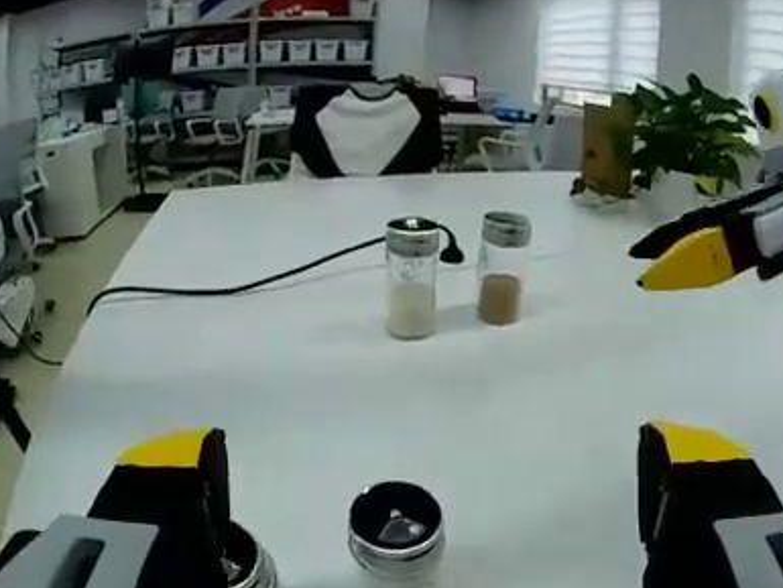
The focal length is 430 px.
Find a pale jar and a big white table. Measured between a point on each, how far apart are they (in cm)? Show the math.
Pale jar: at (411, 279), depth ≈ 43.0 cm
Big white table: at (586, 373), depth ≈ 40.7 cm
Difference across the image ≈ 20.3 cm
Depth difference = 43.0 - 40.7 = 2.3 cm
Distance = √(difference across the image² + depth difference²) = √(20.3² + 2.3²) = 20.4 cm
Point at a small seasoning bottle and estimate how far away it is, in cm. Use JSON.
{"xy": [399, 542], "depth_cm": 15.1}
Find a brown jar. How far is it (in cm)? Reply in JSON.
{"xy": [505, 269], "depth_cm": 47.2}
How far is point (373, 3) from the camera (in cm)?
445.1
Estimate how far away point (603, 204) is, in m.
1.03
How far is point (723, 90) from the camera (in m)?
2.13
